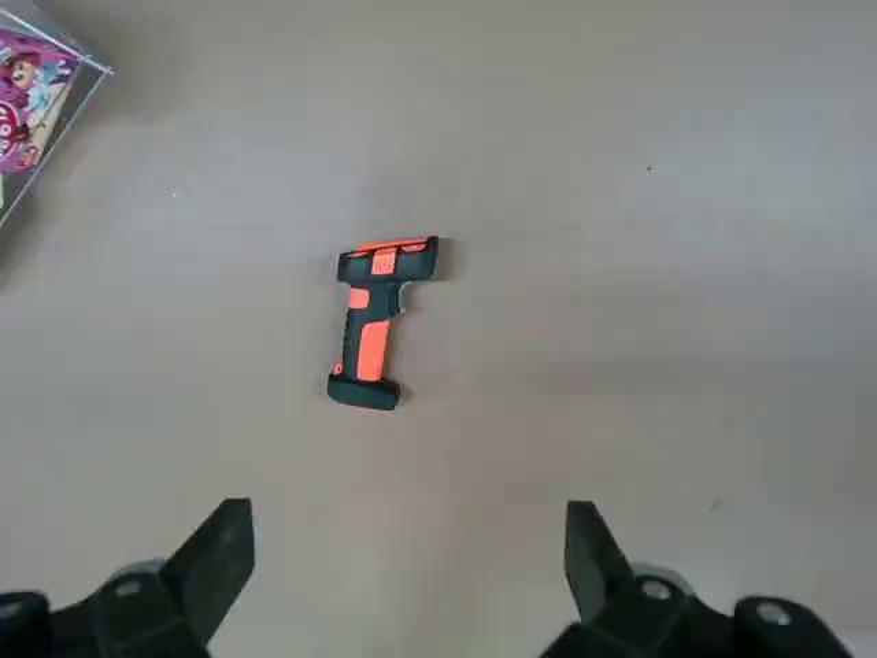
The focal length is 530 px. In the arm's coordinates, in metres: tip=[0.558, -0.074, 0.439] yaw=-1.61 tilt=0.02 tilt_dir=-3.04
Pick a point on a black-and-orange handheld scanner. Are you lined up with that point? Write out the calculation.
Black-and-orange handheld scanner: pixel (376, 320)
Where the gripper would land: (438, 323)
Error right in the picture: about -0.065 m
Error up in the picture: about 0.008 m
Picture right, in the arm's axes = (cos(yaw), sin(yaw)) = (cos(-1.61), sin(-1.61)) = (-0.039, -0.999)
Picture up, in the arm's axes = (-sin(yaw), cos(yaw)) = (0.999, -0.039)
Move = error right * picture right + error up * picture up = -0.065 * (-0.039, -0.999) + 0.008 * (0.999, -0.039) = (0.011, 0.065) m
Target = tip + move = (0.558, -0.074) + (0.011, 0.065) = (0.569, -0.009) m
Length of the move = sqrt(0.011^2 + 0.065^2) = 0.066 m
Lined up (within 0.02 m)? 0.066 >= 0.02, so no
